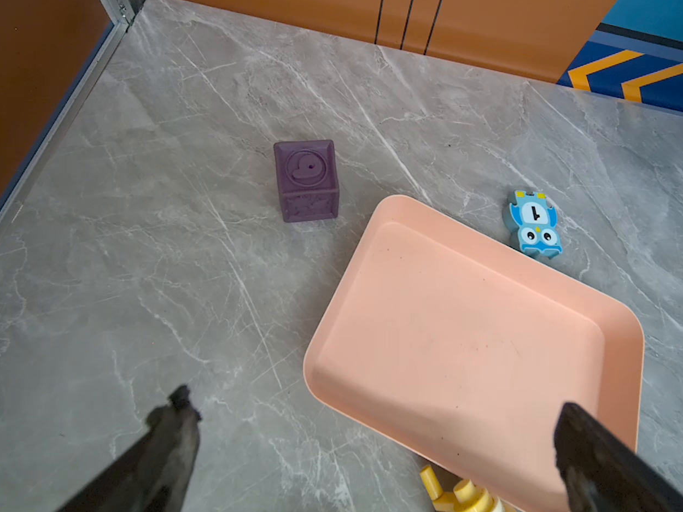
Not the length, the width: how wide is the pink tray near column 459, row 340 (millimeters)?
189 mm
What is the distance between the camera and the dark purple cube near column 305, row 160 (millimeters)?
340 mm
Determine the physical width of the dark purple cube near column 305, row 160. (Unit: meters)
0.053 m
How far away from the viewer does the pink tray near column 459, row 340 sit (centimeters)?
34.5 cm
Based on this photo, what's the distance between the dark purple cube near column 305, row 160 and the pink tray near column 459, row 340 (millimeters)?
213 mm
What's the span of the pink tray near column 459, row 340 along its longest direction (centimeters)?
27.1 cm
